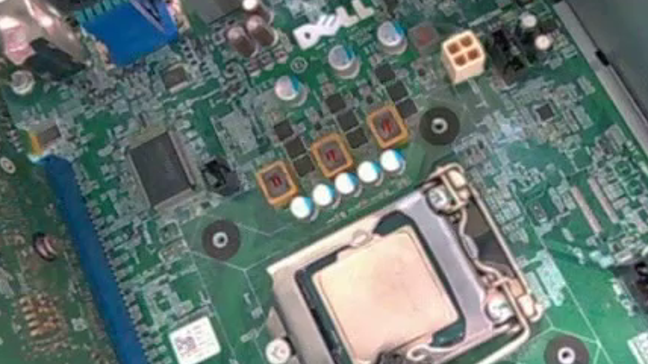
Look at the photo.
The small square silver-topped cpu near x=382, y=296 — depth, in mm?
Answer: 172mm
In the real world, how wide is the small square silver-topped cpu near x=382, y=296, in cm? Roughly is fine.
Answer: 3cm
